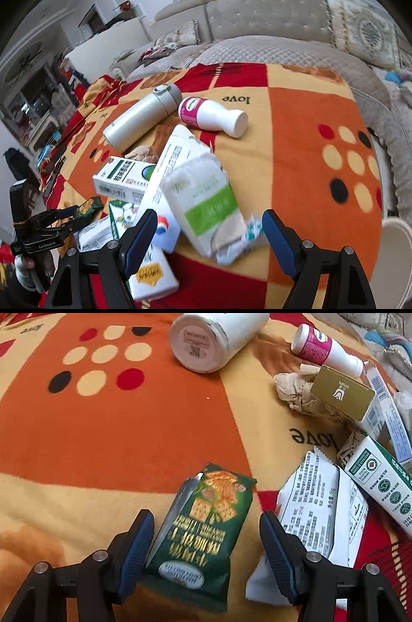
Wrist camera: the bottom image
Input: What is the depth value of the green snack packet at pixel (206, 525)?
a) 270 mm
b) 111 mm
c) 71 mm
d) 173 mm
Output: b)
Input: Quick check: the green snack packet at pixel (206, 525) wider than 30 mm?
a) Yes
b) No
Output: a)
